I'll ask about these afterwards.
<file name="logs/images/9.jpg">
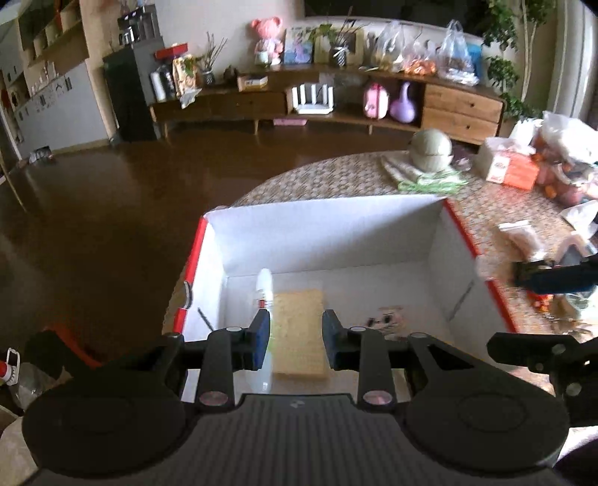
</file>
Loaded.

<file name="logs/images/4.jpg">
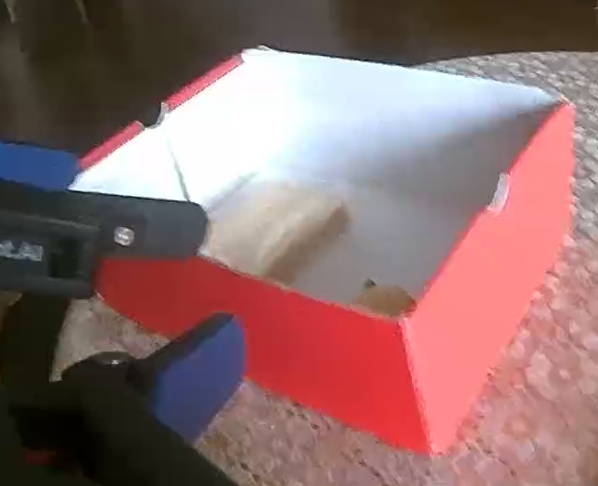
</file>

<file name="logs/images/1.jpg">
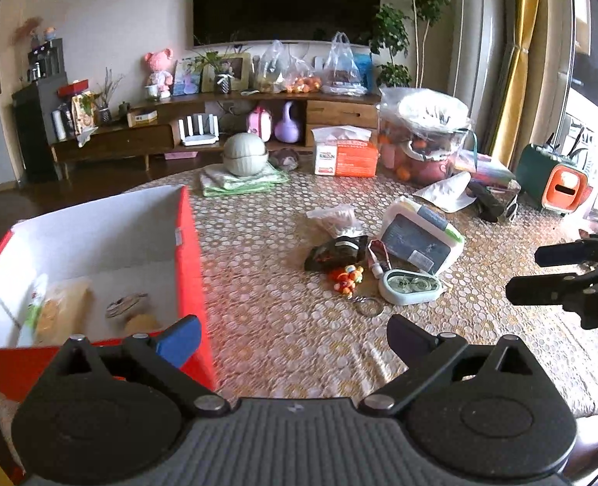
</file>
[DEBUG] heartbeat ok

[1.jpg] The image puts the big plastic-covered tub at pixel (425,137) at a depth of fifty-three centimetres.
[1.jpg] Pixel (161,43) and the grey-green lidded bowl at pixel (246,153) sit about one hundred seventy-six centimetres from each other.
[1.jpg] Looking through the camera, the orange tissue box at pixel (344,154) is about fifty-six centimetres away.
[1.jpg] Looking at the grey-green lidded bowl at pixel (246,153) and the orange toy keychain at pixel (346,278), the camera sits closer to the orange toy keychain.
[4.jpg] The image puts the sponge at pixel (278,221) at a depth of forty-eight centimetres.
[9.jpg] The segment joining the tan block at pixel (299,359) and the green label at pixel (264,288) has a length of eight centimetres.
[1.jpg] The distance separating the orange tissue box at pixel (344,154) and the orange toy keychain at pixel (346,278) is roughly thirty-one centimetres.
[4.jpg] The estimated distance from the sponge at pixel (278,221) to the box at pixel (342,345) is eighteen centimetres.
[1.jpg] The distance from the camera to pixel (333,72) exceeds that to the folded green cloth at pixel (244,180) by ninety-eight centimetres.
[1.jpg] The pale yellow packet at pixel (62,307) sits twenty-five centimetres from the camera.
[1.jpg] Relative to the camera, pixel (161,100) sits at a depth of one hundred fifty-eight centimetres.
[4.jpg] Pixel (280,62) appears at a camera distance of fifty-two centimetres.
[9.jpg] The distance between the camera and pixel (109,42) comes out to one hundred fifty-nine centimetres.
